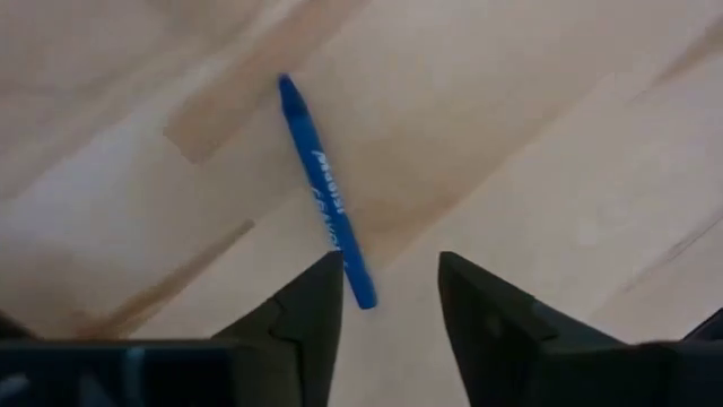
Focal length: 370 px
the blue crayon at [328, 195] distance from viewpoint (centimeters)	13.0
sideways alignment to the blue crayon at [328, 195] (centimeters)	left 2.3
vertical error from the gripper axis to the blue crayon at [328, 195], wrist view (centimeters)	up 1.5
